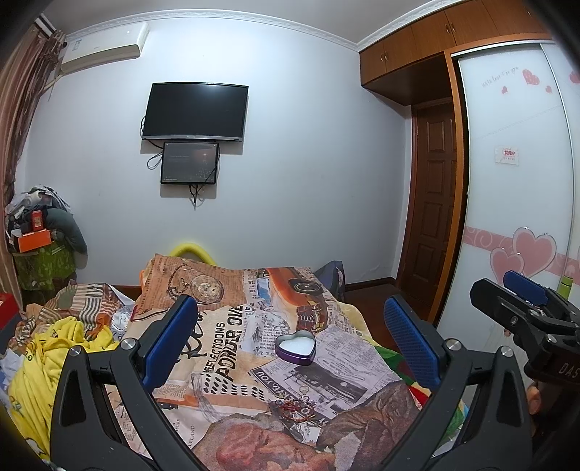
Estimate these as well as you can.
From the lens, the purple heart-shaped tin at <295, 349> is about 0.48 m away.
The wooden door at <431, 217> sits 1.82 m from the camera.
Between the surface at <333, 135> and the surface at <144, 325>, the lens is nearest to the surface at <144, 325>.
The distance between the lens and the surface at <250, 274> is 1.07 m.
